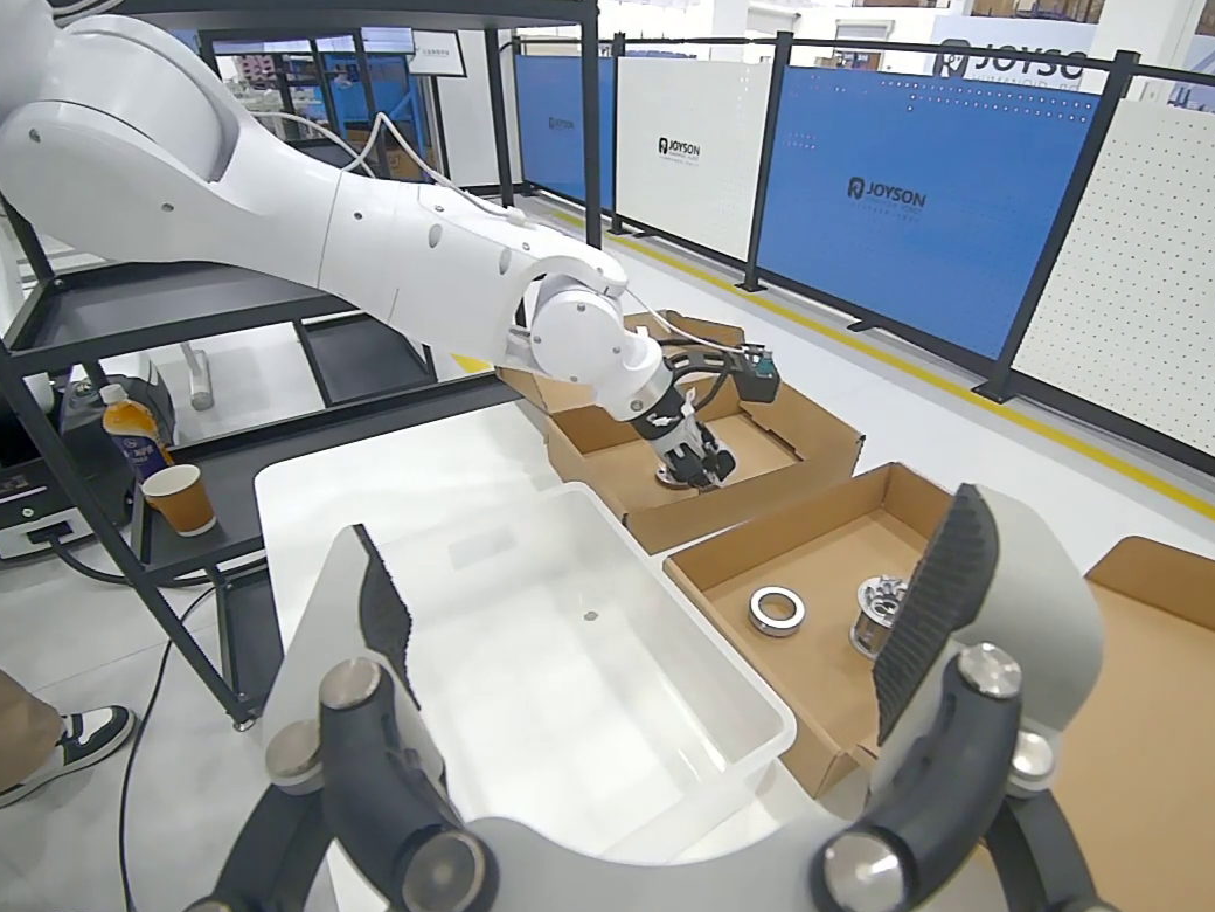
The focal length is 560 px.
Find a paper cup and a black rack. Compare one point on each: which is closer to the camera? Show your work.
Paper cup: pixel (176, 490), depth ≈ 76.5 cm
Black rack: pixel (124, 318), depth ≈ 65.1 cm
Depths: 65.1 < 76.5
Answer: black rack
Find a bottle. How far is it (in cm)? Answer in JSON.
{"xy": [130, 421], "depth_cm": 78.2}
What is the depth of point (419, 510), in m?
0.585
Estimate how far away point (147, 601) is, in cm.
74.5
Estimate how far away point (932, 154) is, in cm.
185.5
